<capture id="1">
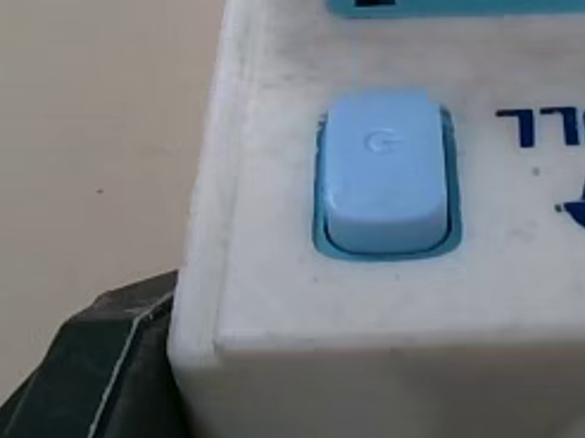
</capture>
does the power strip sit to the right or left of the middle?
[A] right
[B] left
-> A
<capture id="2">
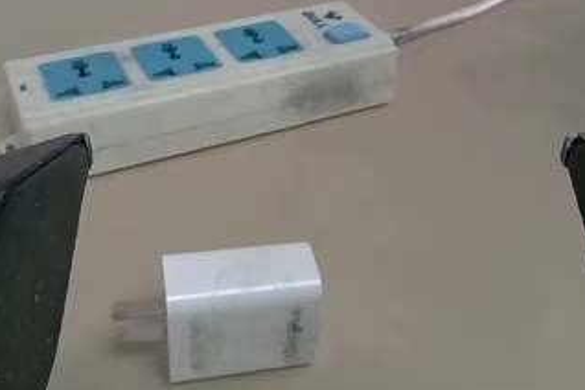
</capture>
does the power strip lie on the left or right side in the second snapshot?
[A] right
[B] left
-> B
